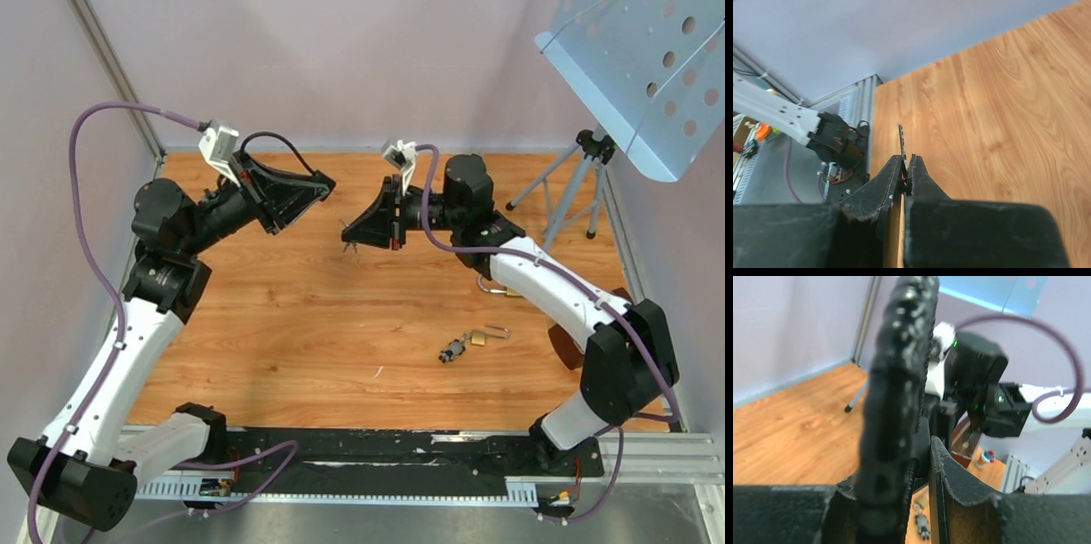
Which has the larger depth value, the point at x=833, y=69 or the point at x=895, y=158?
the point at x=833, y=69
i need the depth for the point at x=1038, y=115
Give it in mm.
about 449 mm
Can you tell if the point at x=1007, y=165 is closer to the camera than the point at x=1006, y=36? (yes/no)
yes
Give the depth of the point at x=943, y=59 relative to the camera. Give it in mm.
about 665 mm
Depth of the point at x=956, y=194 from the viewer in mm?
about 438 mm
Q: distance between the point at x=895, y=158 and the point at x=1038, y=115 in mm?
about 404 mm
